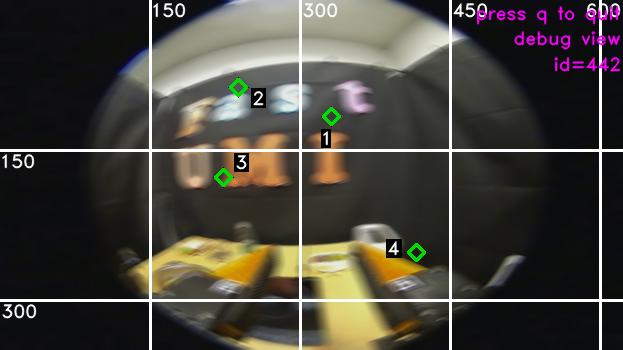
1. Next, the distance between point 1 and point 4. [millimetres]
Measured in 3D, the distance from point 1 to point 4 is 1060 mm.
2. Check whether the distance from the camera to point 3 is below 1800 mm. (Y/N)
Y.
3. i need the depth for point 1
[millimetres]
The z-distance from the camera to point 1 is 810 mm.
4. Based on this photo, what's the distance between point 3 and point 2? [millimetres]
As the crow flies, point 3 to point 2 is 687 mm.
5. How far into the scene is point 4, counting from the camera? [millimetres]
The range from the camera to point 4 is 694 mm.
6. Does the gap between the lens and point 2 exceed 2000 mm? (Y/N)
N.
